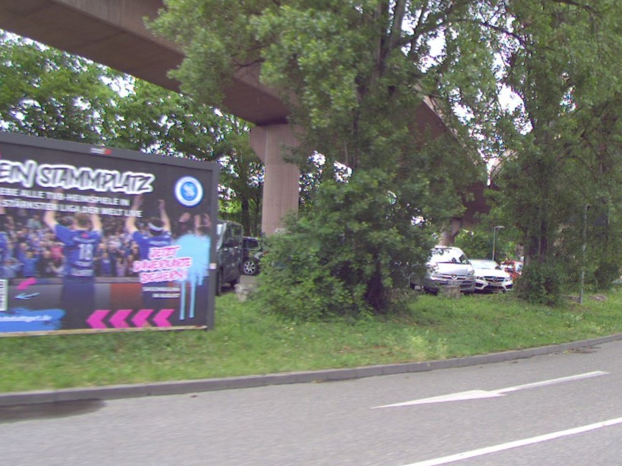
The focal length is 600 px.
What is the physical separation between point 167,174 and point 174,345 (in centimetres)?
263

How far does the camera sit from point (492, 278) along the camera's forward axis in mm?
22991

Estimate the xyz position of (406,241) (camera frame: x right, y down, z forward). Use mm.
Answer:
(1861, 160, 11532)

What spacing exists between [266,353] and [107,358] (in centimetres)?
221

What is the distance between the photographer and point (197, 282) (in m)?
10.2

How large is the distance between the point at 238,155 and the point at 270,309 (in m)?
35.1

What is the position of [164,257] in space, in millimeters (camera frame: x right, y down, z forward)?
(-2358, 404, 9932)

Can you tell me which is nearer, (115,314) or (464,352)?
(115,314)

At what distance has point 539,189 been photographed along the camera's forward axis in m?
17.7

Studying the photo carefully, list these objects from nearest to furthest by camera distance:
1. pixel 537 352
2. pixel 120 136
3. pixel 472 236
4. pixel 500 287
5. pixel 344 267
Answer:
1. pixel 537 352
2. pixel 344 267
3. pixel 500 287
4. pixel 120 136
5. pixel 472 236

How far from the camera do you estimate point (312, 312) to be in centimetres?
1176

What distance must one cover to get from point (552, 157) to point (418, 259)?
27.1 feet

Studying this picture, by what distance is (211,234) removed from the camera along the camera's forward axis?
10244 mm

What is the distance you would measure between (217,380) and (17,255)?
3436 millimetres

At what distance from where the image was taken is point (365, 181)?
11.3 metres

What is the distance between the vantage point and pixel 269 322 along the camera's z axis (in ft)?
35.9

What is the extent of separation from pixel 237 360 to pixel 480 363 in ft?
13.5

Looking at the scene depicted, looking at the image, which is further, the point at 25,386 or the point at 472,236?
the point at 472,236

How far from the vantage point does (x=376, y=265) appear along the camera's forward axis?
12766mm

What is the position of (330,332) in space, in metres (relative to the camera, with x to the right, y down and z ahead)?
(0.37, 1.74, 10.88)

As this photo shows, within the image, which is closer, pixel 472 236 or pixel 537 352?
pixel 537 352

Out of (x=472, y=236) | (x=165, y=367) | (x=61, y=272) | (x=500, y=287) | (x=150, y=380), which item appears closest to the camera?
(x=150, y=380)

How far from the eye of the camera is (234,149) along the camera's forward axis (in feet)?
146
